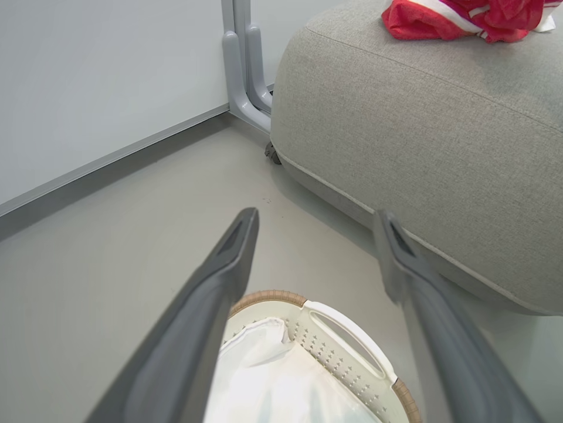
<question>What's the range from the camera to point (146, 242)?</question>
<answer>about 56.5 cm</answer>
<question>Locate a grey post and estimate the distance from the camera (cm).</question>
<answer>(243, 71), 75.4 cm</answer>
